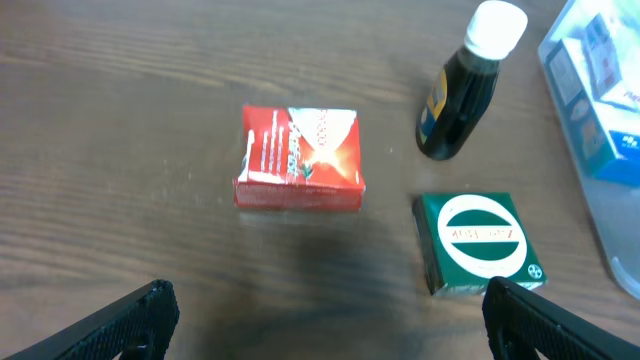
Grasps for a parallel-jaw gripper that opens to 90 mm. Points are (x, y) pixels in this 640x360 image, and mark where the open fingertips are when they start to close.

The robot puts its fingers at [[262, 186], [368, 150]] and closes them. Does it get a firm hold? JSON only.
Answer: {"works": false, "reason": "finger_hits_object"}

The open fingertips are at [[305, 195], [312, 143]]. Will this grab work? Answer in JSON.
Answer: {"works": false, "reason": "too_narrow"}

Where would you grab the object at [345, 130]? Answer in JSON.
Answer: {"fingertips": [[237, 126], [275, 218]]}

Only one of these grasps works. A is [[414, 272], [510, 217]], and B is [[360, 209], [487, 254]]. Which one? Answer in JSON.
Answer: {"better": "A", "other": "finger_hits_object"}

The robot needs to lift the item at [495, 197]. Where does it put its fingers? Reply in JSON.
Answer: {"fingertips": [[440, 192], [505, 313]]}

